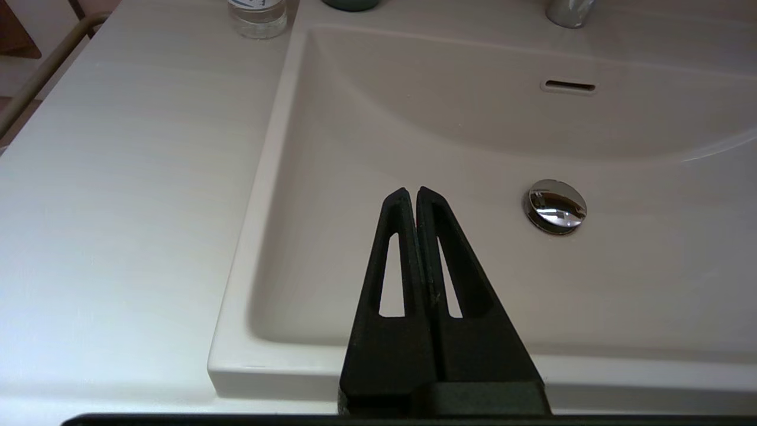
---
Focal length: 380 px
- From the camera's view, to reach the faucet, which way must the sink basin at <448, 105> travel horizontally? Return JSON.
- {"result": "right"}
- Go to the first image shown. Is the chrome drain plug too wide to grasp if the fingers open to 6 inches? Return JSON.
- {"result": false}
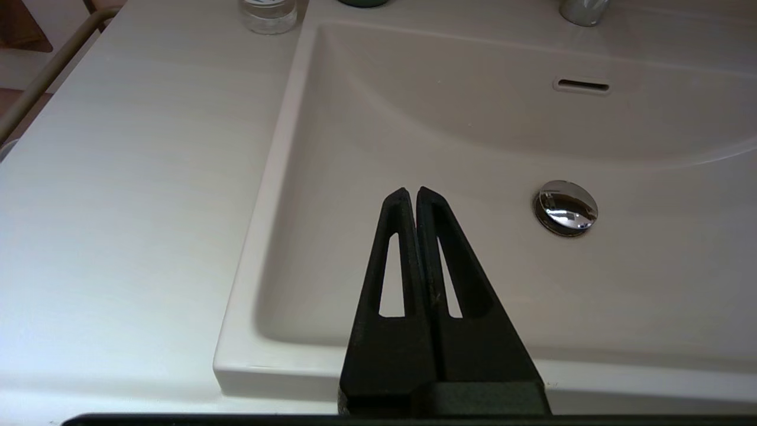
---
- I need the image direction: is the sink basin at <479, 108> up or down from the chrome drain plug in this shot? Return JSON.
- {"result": "up"}
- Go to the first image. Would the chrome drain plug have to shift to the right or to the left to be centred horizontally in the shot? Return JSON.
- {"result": "left"}
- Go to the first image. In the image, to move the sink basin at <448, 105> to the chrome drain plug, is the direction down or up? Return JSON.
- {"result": "down"}
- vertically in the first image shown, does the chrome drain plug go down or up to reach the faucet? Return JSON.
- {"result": "up"}
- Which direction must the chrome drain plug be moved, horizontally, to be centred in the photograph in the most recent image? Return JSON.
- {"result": "left"}
